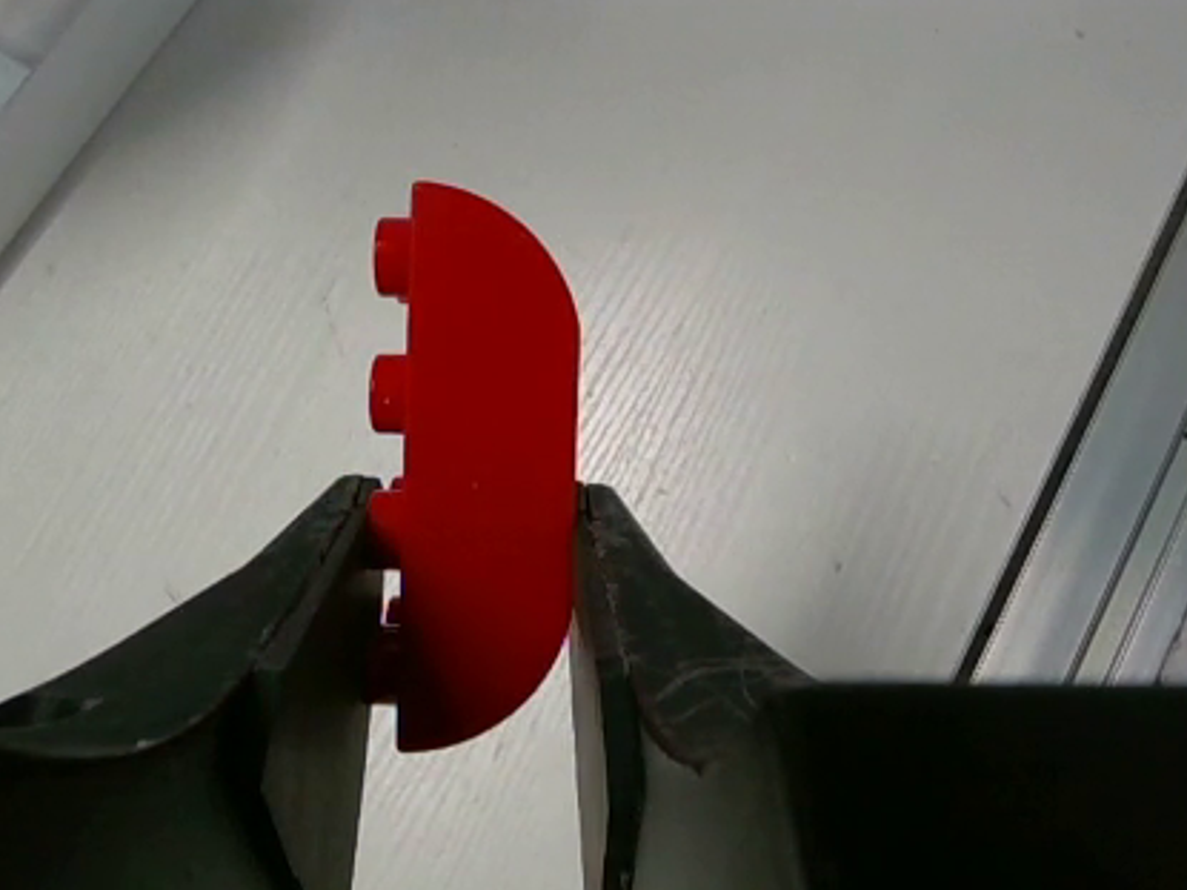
I need the red rounded brick at x=476, y=459 at the tray at x=52, y=115. Do I move it left or right in the picture? -> left
Imagine the robot picked up the tray at x=52, y=115 and placed it at the red rounded brick at x=476, y=459. Would it have moved the object closer to the camera or farther from the camera? -> closer
Would a finger opening of 0.8 cm be too small for the red rounded brick at x=476, y=459? (yes/no) -> yes
In image coordinates, must the red rounded brick at x=476, y=459 move up or down to reach the tray at x=52, y=115? -> up
